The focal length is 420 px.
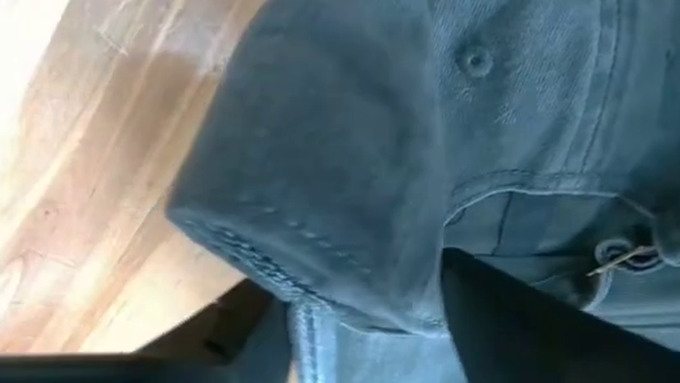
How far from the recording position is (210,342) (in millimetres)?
60

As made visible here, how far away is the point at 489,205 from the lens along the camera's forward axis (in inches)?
4.98

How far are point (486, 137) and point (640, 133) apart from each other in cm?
4.7

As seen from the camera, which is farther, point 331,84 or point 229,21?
point 229,21

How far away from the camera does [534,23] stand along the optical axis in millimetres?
108

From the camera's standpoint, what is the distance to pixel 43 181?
0.116 metres

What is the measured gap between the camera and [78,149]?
114mm

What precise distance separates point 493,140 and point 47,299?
145 mm

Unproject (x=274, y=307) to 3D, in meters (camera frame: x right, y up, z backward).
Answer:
(-0.012, -0.021, -0.076)

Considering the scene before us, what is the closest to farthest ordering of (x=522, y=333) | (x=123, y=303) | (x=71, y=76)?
(x=522, y=333)
(x=71, y=76)
(x=123, y=303)

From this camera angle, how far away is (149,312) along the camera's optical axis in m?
0.138

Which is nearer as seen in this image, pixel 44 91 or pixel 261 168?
pixel 261 168

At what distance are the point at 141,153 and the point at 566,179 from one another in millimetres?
123

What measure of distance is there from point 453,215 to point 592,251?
0.156ft

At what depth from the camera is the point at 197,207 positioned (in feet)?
0.214

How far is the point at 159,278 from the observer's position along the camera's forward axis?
0.439ft

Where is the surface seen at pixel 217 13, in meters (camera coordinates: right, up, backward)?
(-0.031, 0.046, -0.107)

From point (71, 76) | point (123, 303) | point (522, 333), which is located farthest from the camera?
point (123, 303)

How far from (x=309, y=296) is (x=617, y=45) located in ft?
0.341

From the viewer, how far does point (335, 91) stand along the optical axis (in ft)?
0.271

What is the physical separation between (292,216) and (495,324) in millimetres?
42

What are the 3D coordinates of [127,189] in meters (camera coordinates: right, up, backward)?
(-0.062, 0.001, -0.121)

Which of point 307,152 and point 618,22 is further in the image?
point 618,22
